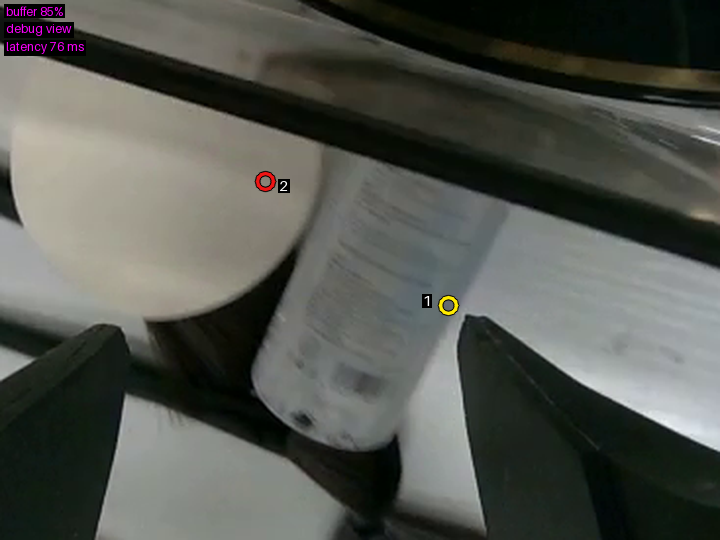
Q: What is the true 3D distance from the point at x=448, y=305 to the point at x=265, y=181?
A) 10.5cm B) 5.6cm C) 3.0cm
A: B
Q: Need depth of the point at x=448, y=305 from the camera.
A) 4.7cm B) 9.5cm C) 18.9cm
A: C
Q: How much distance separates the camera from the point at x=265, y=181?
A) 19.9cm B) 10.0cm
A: A
